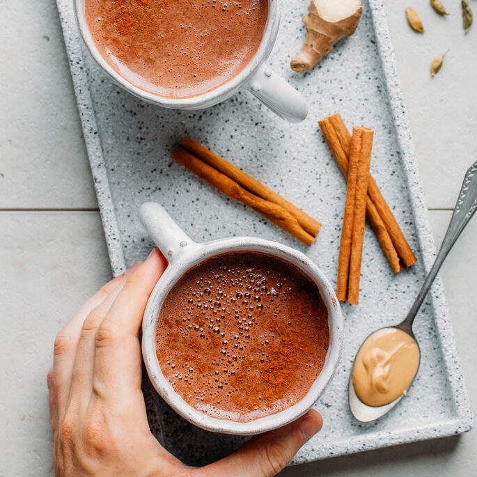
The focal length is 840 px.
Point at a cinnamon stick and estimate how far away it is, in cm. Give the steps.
Position in the image: (360, 202)
Edge pixels: (353, 303), (361, 127)
Size in pixels = √((361 - 353)² + (303 - 127)²) = 176 px
True size ≈ 8.3 cm
Depth = focal length × true size / size in pixels = 840 × 8.3 / 176 = 39.6 cm
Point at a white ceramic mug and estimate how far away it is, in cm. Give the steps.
Position in the image: (189, 259)
Edge pixels: (145, 202), (300, 416)
Size in pixels = √((300 - 145)² + (416 - 202)²) = 264 px
True size ≈ 10.9 cm
Depth = focal length × true size / size in pixels = 840 × 10.9 / 264 = 34.7 cm
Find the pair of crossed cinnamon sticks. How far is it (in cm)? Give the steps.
Position in the image: (361, 208)
Edge pixels: (338, 113), (358, 301)
Size in pixels = √((358 - 338)² + (301 - 113)²) = 189 px
True size ≈ 9.0 cm
Depth = focal length × true size / size in pixels = 840 × 9.0 / 189 = 40.0 cm
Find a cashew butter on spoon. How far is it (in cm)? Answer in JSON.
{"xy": [399, 340], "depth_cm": 39.6}
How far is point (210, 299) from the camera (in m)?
0.354
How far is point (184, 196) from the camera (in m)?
0.396
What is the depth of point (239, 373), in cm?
35.4
